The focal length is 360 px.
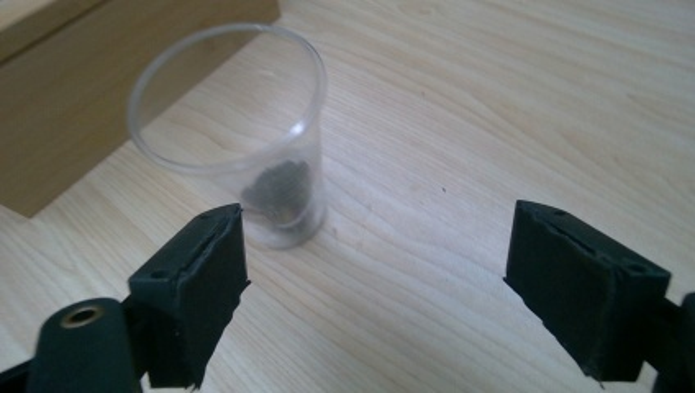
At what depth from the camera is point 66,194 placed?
220 millimetres

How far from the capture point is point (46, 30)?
174 millimetres

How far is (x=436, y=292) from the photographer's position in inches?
7.02

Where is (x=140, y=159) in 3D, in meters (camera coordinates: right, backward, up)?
(-0.134, -0.230, 0.024)

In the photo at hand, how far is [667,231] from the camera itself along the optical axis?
18.6cm

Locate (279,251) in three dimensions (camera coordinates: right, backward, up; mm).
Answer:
(-37, -195, -30)

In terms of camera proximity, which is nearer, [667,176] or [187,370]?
[187,370]

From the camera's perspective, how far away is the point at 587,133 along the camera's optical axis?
22.0 cm

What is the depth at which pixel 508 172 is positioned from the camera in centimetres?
20.9

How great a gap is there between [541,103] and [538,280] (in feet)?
0.630

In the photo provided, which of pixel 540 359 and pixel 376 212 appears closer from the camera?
pixel 540 359

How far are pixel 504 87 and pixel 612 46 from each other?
3.64 inches

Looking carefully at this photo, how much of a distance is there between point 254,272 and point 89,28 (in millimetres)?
157

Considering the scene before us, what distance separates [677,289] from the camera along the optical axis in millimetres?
173

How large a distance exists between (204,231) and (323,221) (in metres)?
0.125

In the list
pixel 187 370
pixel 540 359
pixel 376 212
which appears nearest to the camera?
pixel 187 370

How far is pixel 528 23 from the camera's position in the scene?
27.4cm

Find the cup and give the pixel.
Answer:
[238,156]
